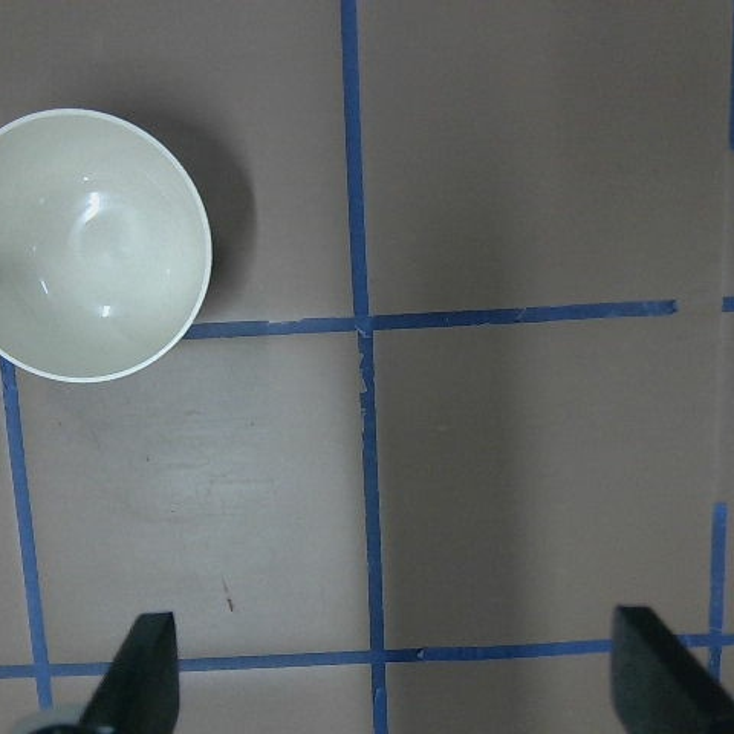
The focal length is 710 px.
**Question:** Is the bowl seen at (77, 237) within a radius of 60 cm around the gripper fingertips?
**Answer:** yep

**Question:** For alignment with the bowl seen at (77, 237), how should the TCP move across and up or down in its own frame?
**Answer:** 18.2 cm to the left and 10.9 cm up

